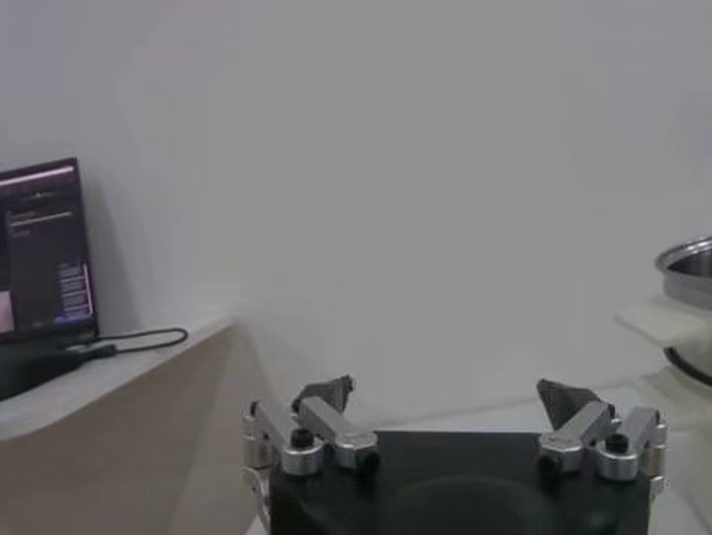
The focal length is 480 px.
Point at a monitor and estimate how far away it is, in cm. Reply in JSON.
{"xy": [26, 282], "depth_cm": 66.3}
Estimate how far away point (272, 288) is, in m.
0.684
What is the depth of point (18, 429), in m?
0.362
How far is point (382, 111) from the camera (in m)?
0.641
